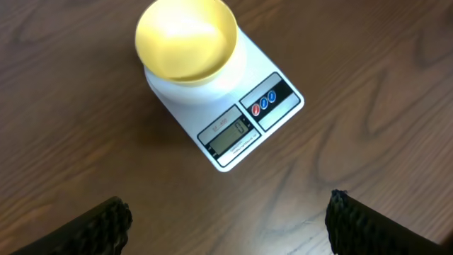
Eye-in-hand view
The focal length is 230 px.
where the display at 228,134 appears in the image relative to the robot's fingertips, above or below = above
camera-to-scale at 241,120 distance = 12.1in
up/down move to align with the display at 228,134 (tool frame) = down 2.7in
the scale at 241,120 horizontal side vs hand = right
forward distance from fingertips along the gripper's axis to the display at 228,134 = 7.8in
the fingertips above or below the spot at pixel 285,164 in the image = below
